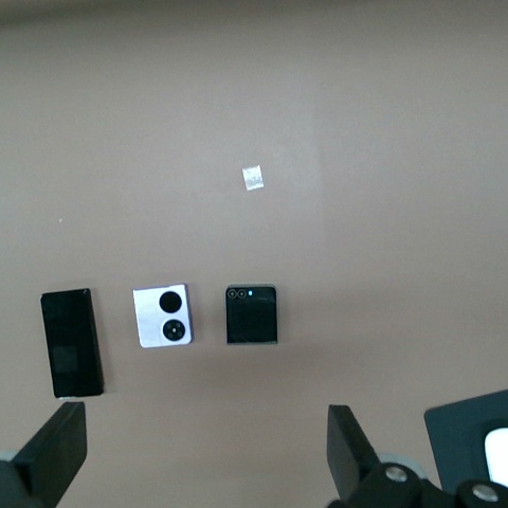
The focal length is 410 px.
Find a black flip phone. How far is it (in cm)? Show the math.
Location: (67, 309)
Edges: (48, 347), (96, 340)
Span in the image = √((96 − 48)² + (347 − 340)²) = 49 px
Actual span ≈ 7.2 cm
Distance = focal length × actual span ÷ span in the image = 410 × 7.2 ÷ 49 = 60.2 cm
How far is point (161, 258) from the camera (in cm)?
58.2
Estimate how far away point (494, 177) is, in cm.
54.9
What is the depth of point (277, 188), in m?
0.565
